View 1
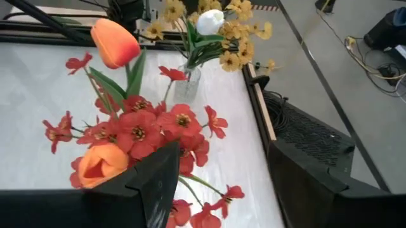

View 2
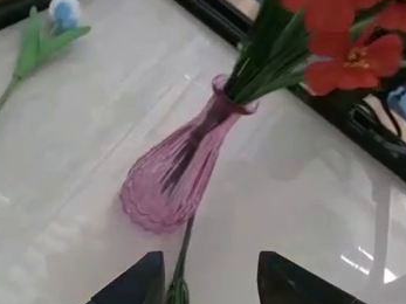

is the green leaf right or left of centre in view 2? left
